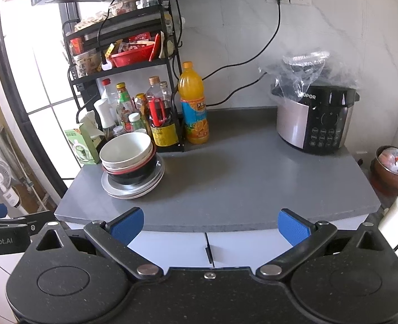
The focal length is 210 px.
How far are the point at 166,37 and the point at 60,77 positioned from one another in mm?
631

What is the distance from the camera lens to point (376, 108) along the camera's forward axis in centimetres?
72.5

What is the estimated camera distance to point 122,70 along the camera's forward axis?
2.017ft

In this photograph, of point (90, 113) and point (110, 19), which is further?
point (90, 113)

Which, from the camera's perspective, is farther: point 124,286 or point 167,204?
point 167,204

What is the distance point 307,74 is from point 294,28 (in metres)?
0.309

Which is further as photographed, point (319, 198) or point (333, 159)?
point (333, 159)

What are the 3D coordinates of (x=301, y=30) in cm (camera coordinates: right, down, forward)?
(38.1, -49.3, 60.0)

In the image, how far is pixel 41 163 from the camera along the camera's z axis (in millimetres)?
1098

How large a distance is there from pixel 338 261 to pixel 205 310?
45mm

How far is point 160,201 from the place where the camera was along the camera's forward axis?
0.532m

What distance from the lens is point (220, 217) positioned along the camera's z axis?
46.3cm

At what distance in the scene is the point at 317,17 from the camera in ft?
1.815

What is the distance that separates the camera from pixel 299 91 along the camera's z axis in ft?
1.587

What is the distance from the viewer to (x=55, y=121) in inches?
37.22

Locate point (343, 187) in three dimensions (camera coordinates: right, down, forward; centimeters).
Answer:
(38.6, 7.2, 45.7)

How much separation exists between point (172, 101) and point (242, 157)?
276 millimetres
